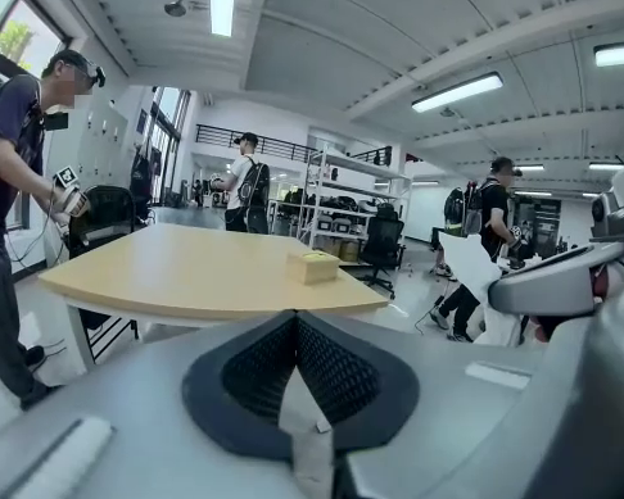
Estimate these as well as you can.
Q1. How far away does the box at <315, 266> sit from the point where this was shot (meters)?
A1. about 0.61 m

Q2. Identify whichever of the surface at <257, 94> and the surface at <303, 49> lies farther from the camera.
A2. the surface at <257, 94>

Q3. Tell me whether the surface at <243, 167> is closer to the camera than the surface at <243, 289>.
A3. nope

Q4. Compare the surface at <261, 59> with the surface at <407, 54>: which one is closer to the camera?
A4. the surface at <407, 54>

Q5. What distance is the surface at <180, 84> from the camera at (meters)?
A5. about 1.70 m

Q6. So how far is the box at <315, 266> from the surface at <243, 289> (meters)?
A6. about 0.23 m

